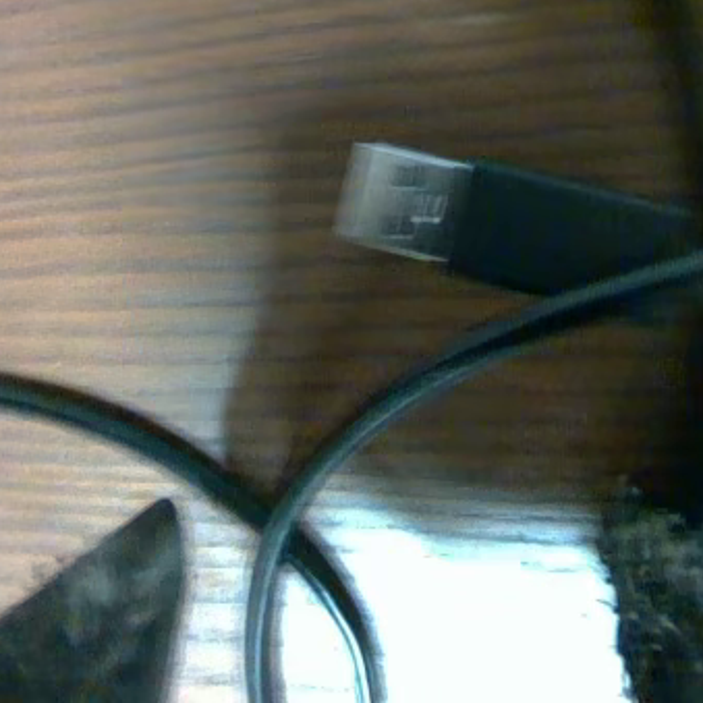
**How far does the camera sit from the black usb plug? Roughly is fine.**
9 centimetres

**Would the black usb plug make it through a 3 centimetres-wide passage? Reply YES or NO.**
YES

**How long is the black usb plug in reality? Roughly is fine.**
4 centimetres

